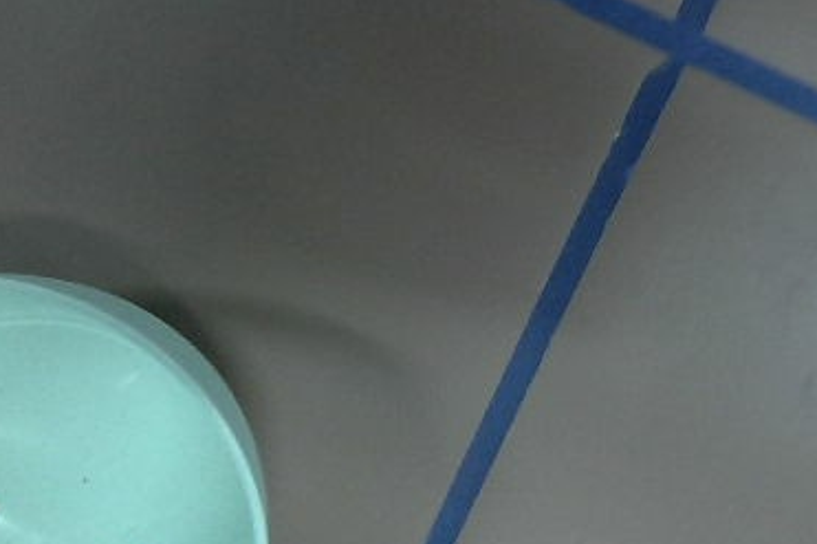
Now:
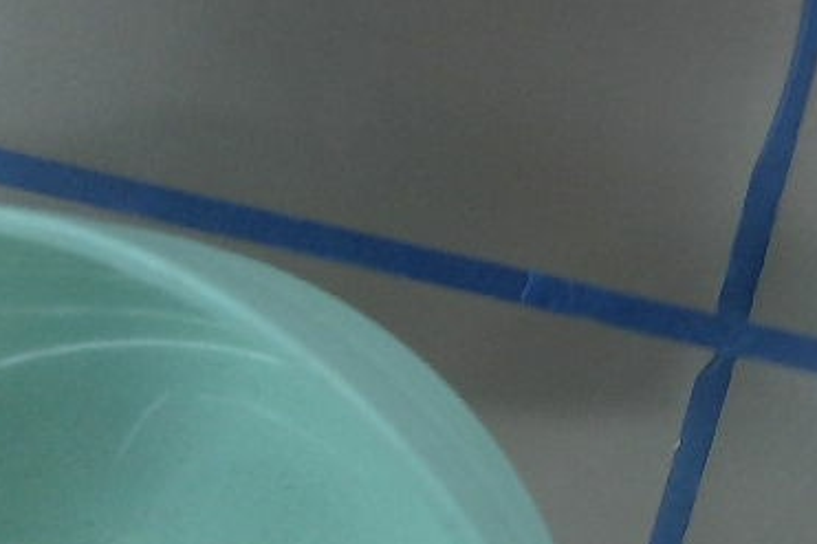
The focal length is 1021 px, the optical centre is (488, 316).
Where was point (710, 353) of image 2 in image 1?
[662, 56]
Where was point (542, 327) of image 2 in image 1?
[515, 1]
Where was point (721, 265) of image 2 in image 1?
out of view
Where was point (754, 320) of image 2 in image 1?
[707, 33]
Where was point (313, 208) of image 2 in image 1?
out of view
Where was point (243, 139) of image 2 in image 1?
out of view
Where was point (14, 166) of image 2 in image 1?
out of view
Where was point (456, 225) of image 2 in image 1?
out of view
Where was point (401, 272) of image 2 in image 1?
out of view
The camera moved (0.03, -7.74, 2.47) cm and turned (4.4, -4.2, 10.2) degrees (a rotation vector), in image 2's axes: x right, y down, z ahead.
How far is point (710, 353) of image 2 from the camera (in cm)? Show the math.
In image 1: (662, 56)
Lens distortion: small
With the camera's turn undone = (662, 56) rotated by (-4.4, 4.2, -10.2) degrees = (694, 102)
Shift in y = 102 − 353 = -251 px
Pixels from centre = 102 − 316 = -214 px
Depth = (focal length × move down − pixels from centre × move ahead) ÷ shift = (1021 × (-7.74) − (-214) × 2.47) ÷ (-251) = (-7902.54 − (-528.58)) ÷ (-251) = -7373.96 ÷ (-251) = 29.4 cm
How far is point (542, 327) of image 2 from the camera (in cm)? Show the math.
In image 1: (515, 1)
Lens distortion: small
With the camera's turn undone = (515, 1) rotated by (-4.4, 4.2, -10.2) degrees = (540, 78)
Shift in y = 78 − 327 = -249 px
Pixels from centre = 78 − 316 = -238 px
Depth = (focal length × move down − pixels from centre × move ahead) ÷ shift = (1021 × (-7.74) − (-238) × 2.47) ÷ (-249) = (-7902.54 − (-587.86)) ÷ (-249) = -7314.68 ÷ (-249) = 29.4 cm
